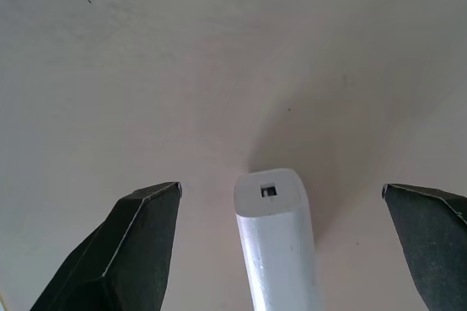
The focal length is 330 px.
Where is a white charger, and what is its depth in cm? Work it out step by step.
Location: (277, 250)
Opposite edges: (244, 260), (313, 247)
Apparent size = √((313 - 244)² + (260 - 247)²) = 70 px
True size ≈ 2.5 cm
Distance from the camera = focal length × true size / apparent size = 330 × 2.5 / 70 = 11.8 cm
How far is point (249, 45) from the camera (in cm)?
12.4
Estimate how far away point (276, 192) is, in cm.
12.2
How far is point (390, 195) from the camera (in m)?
0.104
